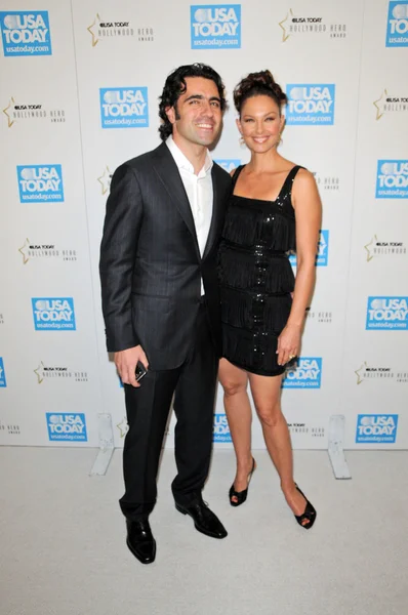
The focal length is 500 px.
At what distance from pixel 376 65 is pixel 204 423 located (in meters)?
1.96

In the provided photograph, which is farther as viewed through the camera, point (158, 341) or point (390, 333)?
point (390, 333)

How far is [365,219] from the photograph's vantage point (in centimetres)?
271

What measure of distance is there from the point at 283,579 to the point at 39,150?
7.88 ft

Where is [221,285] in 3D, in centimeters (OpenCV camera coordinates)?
(8, -10, 225)

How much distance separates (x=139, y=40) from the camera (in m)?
2.49

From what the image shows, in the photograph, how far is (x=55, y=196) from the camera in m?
2.73

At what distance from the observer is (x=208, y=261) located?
213 cm

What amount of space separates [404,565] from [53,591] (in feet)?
4.97

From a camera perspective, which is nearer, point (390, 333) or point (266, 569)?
point (266, 569)

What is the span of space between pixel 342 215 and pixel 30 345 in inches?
77.3

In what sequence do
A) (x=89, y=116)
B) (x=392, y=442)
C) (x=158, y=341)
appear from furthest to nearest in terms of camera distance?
(x=392, y=442) > (x=89, y=116) > (x=158, y=341)

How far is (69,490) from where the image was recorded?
108 inches

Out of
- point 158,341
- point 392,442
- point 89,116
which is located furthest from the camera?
point 392,442

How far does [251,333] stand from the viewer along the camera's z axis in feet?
7.29

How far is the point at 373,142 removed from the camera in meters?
2.59

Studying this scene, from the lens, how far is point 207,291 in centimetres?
215

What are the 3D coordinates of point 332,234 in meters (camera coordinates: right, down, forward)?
(0.70, -0.40, 2.73)

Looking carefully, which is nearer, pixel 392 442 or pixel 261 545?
pixel 261 545

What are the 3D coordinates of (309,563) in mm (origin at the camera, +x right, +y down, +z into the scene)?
(466, 1135, 2219)

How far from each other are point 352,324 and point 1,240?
2.06 m

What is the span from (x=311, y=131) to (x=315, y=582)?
213 centimetres

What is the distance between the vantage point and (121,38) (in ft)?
8.17
